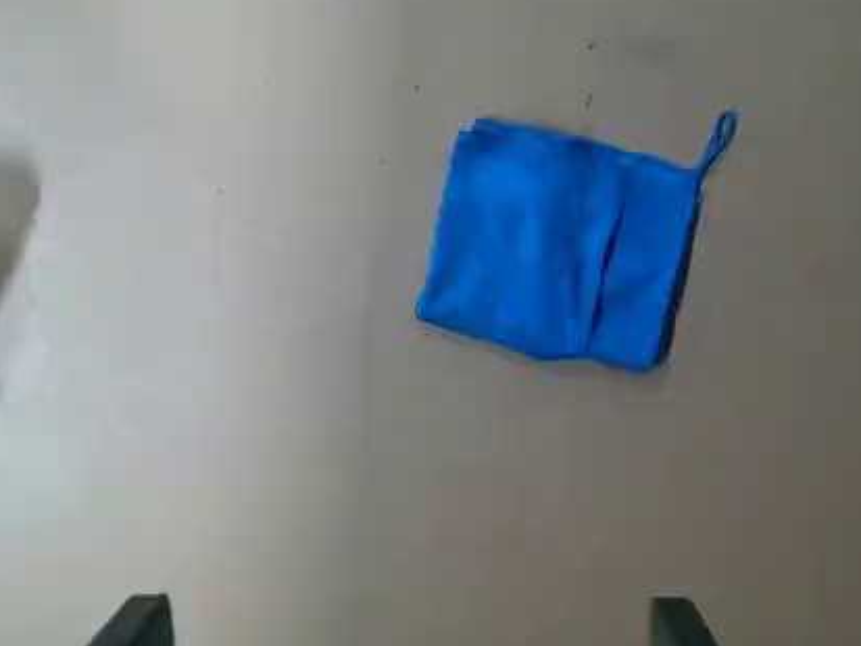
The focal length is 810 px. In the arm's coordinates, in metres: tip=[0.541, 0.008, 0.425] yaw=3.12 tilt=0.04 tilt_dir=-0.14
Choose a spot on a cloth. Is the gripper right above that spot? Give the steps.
Cloth: pixel (563, 230)
Where the gripper would land: (475, 336)
Offset right in the image ≈ 0.060 m
Offset up in the image ≈ 0.071 m
Image right, in the arm's axes = (cos(yaw), sin(yaw)) = (cos(3.12), sin(3.12)) = (-1.000, 0.022)
Image up, in the arm's axes = (-sin(yaw), cos(yaw)) = (-0.022, -1.000)
Move = offset right × image right + offset up × image up = 0.060 × (-1.000, 0.022) + 0.071 × (-0.022, -1.000) = (-0.062, -0.070) m
New position = tip + move = (0.541, 0.008) + (-0.062, -0.070) = (0.479, -0.062) m
Distance to move = √((-0.062)² + (-0.070)²) = 0.094 m
Lined up (within 0.02 m)? 0.094 ≥ 0.02, so no
